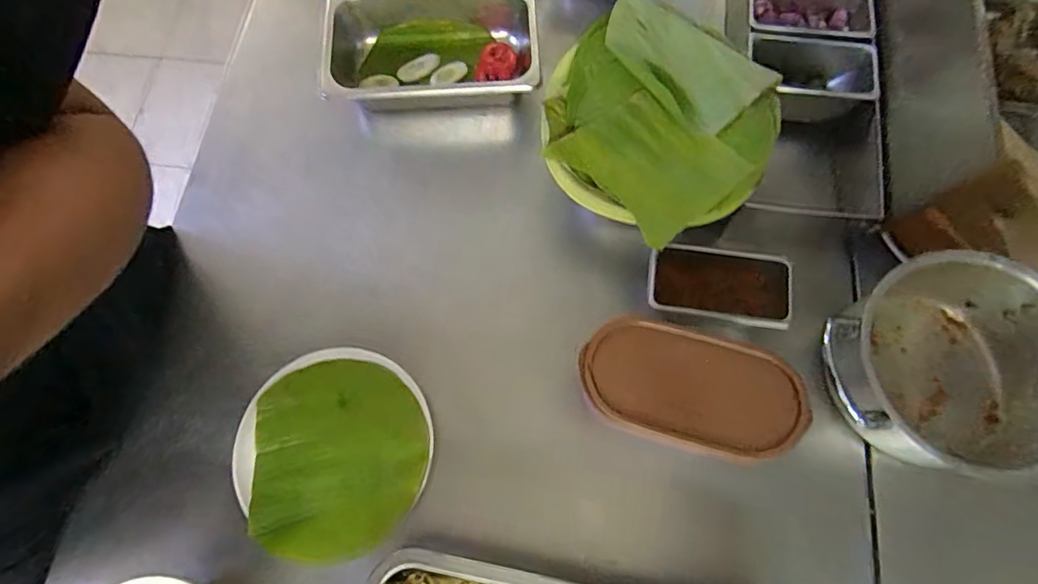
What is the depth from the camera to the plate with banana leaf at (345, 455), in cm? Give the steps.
Opposite edges: (331, 348), (331, 564)
True span across the view ≈ 22.0 cm
Span in the image = 564 − 348 = 216 px
Focal length ≈ 520 px
Distance from the camera = focal length × true span / span in the image = 520 × 22.0 / 216 = 53.0 cm
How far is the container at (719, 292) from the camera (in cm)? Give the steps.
Opposite edges: (647, 276), (791, 296)
True span across the view ≈ 15.6 cm
Span in the image = √((791 − 647)² + (296 − 276)²) = 145 px
Distance from the camera = focal length × true span / span in the image = 520 × 15.6 / 145 = 55.9 cm
